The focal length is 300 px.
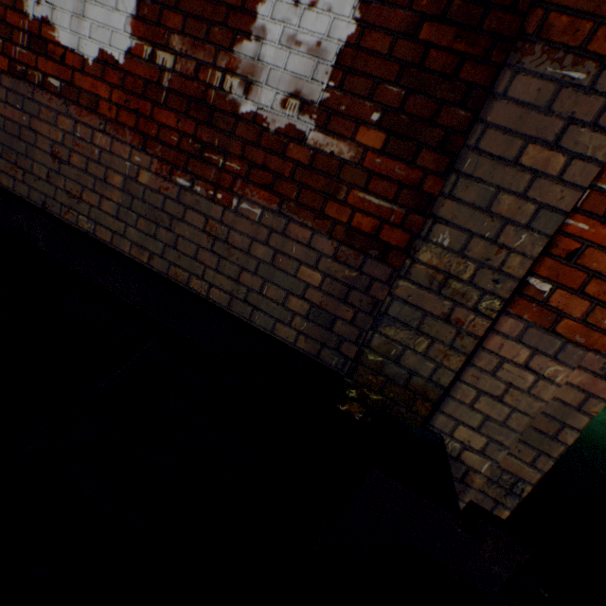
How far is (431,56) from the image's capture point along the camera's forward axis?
1.32 meters

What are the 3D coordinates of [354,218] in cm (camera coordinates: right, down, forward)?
(26, -43, 154)

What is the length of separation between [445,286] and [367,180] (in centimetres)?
63

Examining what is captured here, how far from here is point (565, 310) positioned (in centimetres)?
126

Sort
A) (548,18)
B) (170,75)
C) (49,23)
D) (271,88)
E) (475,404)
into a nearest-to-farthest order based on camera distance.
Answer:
(548,18), (475,404), (271,88), (170,75), (49,23)

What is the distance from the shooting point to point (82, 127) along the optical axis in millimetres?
1928

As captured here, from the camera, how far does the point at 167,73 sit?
1692 millimetres

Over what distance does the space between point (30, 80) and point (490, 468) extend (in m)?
3.55

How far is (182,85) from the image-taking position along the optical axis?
1680mm

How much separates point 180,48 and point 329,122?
0.95 meters

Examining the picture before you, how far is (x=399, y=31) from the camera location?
134 centimetres

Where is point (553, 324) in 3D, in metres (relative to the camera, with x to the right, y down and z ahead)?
(1.06, 0.09, 1.28)

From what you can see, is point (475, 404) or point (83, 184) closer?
point (475, 404)

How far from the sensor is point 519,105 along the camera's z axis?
1100 mm

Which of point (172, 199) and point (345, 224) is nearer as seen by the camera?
point (345, 224)

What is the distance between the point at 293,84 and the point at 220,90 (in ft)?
1.36

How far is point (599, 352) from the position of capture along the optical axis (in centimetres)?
138

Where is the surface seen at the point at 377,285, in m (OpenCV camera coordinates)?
(0.38, -0.09, 1.57)

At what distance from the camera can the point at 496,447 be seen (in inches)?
56.8

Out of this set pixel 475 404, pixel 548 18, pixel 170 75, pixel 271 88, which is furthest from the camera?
pixel 170 75

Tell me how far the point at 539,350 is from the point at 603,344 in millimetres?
342

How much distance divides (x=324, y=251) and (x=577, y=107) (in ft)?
3.57

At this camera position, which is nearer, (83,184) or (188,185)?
(188,185)
